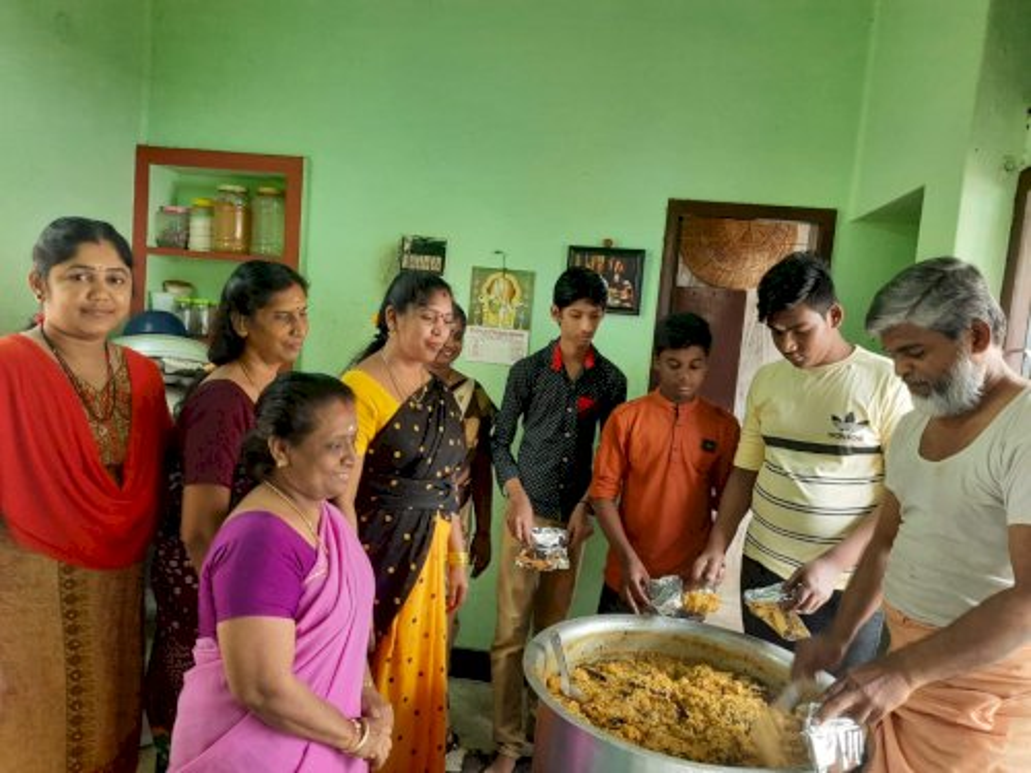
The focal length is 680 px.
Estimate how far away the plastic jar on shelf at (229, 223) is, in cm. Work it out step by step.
Edges: (231, 184), (230, 253)
True span ≈ 31.6 cm
Span in pixels = √((231 - 230)² + (253 - 184)²) = 69 px
Distance from the camera = focal length · true span / span in pixels = 680 · 31.6 / 69 = 311.4 cm
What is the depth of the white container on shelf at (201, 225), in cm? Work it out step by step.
Edges: (201, 198), (199, 252)
True span ≈ 24.9 cm
Span in pixels = √((201 - 199)² + (252 - 198)²) = 54 px
Distance from the camera = focal length · true span / span in pixels = 680 · 24.9 / 54 = 313.6 cm
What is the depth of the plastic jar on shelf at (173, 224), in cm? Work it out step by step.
Edges: (171, 204), (171, 248)
True span ≈ 20.4 cm
Span in pixels = 248 - 204 = 44 px
Distance from the camera = focal length · true span / span in pixels = 680 · 20.4 / 44 = 315.3 cm
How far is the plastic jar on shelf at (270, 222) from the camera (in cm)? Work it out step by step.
Edges: (269, 186), (267, 257)
True span ≈ 33.3 cm
Span in pixels = √((269 - 267)² + (257 - 186)²) = 71 px
Distance from the camera = focal length · true span / span in pixels = 680 · 33.3 / 71 = 318.9 cm
